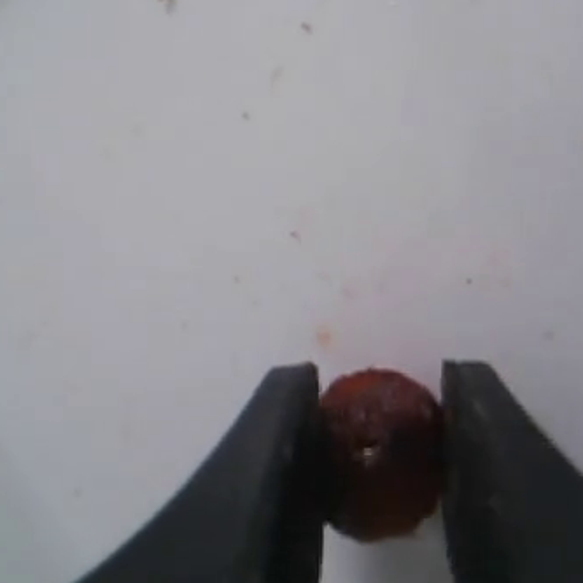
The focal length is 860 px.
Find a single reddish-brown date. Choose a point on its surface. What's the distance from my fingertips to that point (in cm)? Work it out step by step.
Where the fingertips would meet: pixel (380, 428), depth ~ 12.0 cm
Single reddish-brown date: pixel (380, 454), depth ~ 10.3 cm
Ahead = object depth - fingertip depth = 10.3 - 12.0 = -1.7 cm
Right of the fingertips ~ 0.0 cm
Down from the fingertips ~ -0.1 cm
Distance = sqrt(ahead**2 + right**2 + down**2) = sqrt((-1.7)**2 + 0.0**2 + (-0.1)**2) = 1.7 cm
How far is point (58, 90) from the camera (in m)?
0.145
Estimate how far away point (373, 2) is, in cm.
13.0
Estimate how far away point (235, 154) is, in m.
0.137
